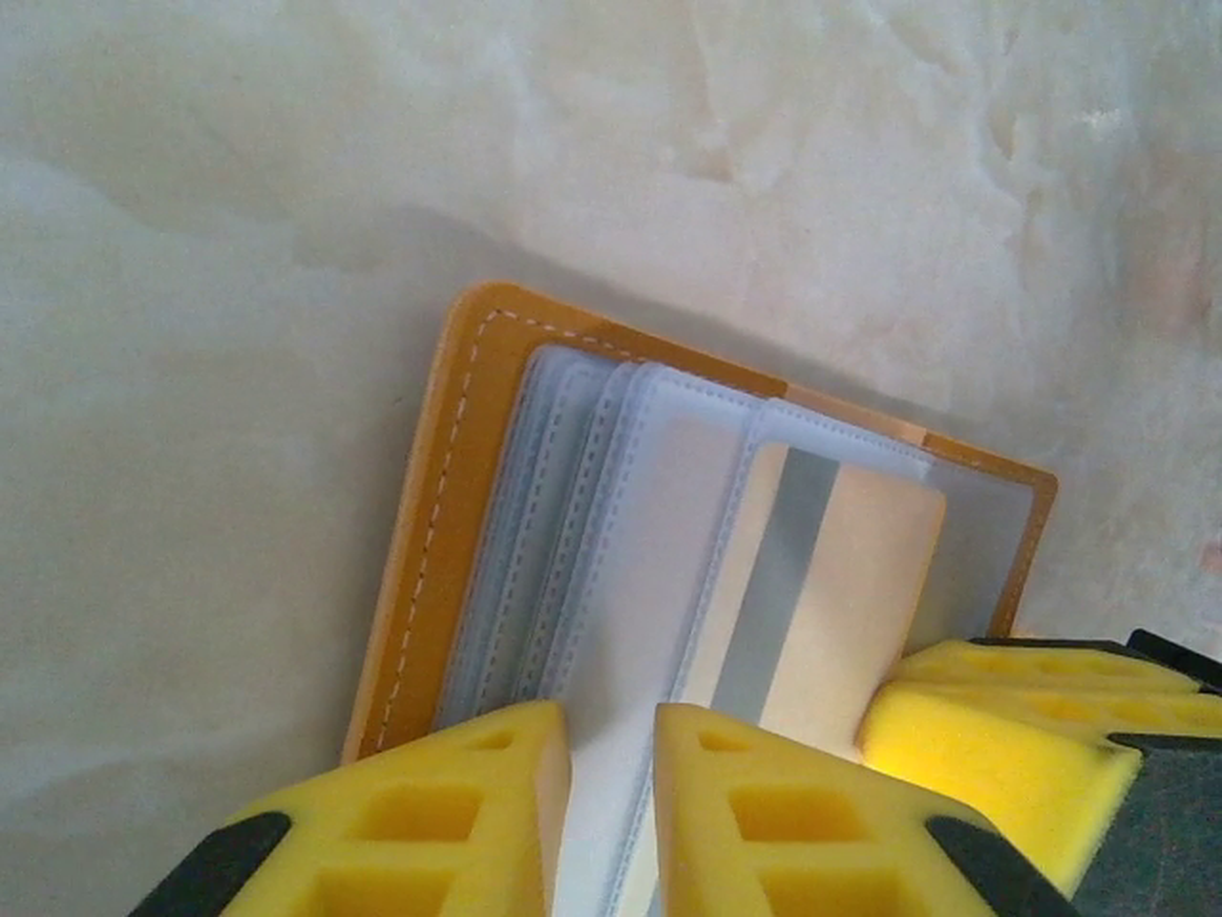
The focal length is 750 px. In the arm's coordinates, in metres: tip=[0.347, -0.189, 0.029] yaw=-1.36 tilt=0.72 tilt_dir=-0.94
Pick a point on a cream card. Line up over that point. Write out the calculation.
Cream card: at (841, 574)
Where the gripper would land: (601, 737)
Error right in the image ≈ 0.046 m
Error up in the image ≈ 0.012 m
Image right, in the arm's axes = (cos(yaw), sin(yaw)) = (cos(-1.36), sin(-1.36)) = (0.209, -0.978)
Image up, in the arm's axes = (-sin(yaw), cos(yaw)) = (0.978, 0.209)
Move = error right * image right + error up * image up = 0.046 * (0.209, -0.978) + 0.012 * (0.978, 0.209) = (0.021, -0.042) m
Goal = tip + move = (0.347, -0.189) + (0.021, -0.042) = (0.368, -0.231) m
Length of the move = sqrt(0.021^2 + (-0.042)^2) = 0.047 m
Lined up already (within 0.02 m)? 0.047 >= 0.02, so no
